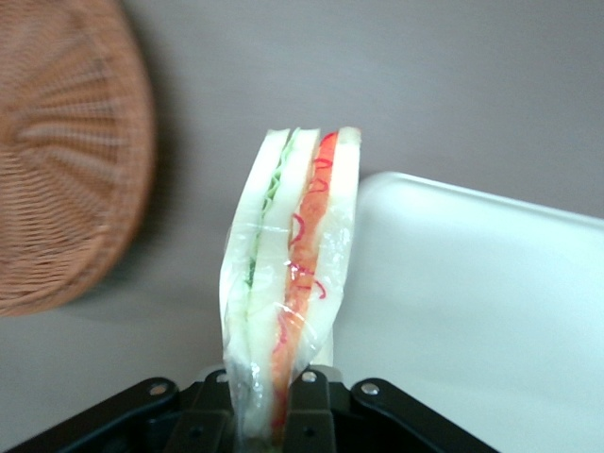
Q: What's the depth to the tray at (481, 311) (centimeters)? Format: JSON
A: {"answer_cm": 29.5}
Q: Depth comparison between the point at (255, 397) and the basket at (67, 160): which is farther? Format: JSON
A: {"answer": "basket at (67, 160)"}
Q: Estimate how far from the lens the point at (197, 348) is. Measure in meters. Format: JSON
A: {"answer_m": 0.334}
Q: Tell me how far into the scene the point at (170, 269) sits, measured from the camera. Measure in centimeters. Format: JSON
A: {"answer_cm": 31.9}
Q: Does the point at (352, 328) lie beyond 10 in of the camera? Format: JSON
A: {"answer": true}
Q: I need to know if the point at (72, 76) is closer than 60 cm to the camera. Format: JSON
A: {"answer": true}
